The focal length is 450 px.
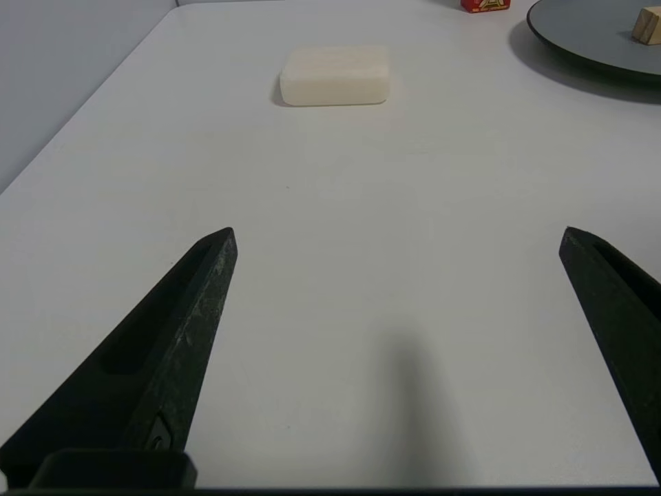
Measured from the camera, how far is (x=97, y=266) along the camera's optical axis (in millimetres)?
254

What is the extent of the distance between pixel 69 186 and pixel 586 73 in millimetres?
408

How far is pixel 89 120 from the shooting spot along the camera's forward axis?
1.207 feet

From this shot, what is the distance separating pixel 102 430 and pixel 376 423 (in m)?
0.132

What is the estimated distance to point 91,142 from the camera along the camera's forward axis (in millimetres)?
344

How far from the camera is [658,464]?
7.8 centimetres

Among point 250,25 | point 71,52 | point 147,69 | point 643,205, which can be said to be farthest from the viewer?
point 250,25

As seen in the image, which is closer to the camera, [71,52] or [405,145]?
[405,145]

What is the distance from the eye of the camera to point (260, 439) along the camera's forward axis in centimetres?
17.9

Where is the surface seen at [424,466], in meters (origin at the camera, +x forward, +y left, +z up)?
(0.166, -0.036, -0.082)

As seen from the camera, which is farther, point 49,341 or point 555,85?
point 555,85

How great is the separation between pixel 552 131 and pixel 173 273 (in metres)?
0.297

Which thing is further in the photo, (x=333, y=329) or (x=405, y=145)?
(x=405, y=145)

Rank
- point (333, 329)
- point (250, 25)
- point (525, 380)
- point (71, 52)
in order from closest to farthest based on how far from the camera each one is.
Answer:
1. point (525, 380)
2. point (333, 329)
3. point (71, 52)
4. point (250, 25)

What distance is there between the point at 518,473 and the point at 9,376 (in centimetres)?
22.2

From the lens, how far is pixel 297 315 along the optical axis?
219 mm

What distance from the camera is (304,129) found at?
13.16 inches

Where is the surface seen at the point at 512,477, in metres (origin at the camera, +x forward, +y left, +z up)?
(0.159, -0.067, -0.085)

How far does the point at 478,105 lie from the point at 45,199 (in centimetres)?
31.2

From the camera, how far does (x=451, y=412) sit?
7.02 inches

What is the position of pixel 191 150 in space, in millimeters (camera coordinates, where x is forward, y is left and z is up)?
(325, 99, 70)

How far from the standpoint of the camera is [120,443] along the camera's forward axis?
0.063 metres

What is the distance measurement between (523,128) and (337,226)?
16.3cm
